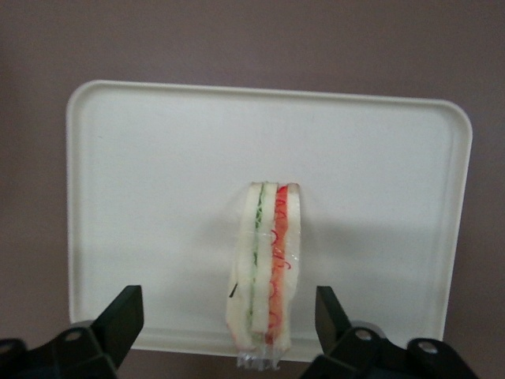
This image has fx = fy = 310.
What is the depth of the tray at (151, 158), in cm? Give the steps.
Physical span ≈ 38.8 cm
Edge pixels: (67, 212), (456, 235)
Span in the image = sqrt((456 - 67)^2 + (235 - 212)^2) = 390 px
Depth = focal length * physical span / span in the image = 310 * 38.8 / 390 = 30.8 cm
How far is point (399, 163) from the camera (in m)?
0.292
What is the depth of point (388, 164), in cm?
29.3
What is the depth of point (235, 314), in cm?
24.5
